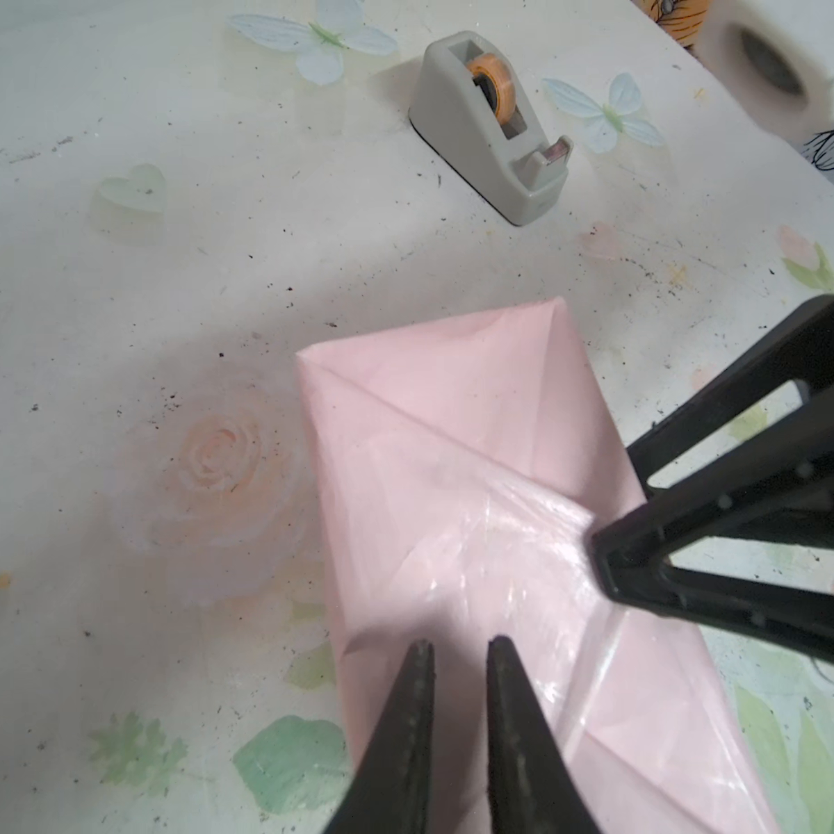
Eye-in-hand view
### Figure out whether the small grey plastic tape dispenser lies left or right of the hand.
Right

### What left-right shift would put the TCP in line with the pink paper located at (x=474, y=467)?
Right 0.3 centimetres

### How far must I push the gripper forward so the fingertips line up with the pink paper?
3.1 centimetres

### I'm the arm. In my wrist camera, how far is the small grey plastic tape dispenser above or below where I'm pointing?
Up 10.4 centimetres

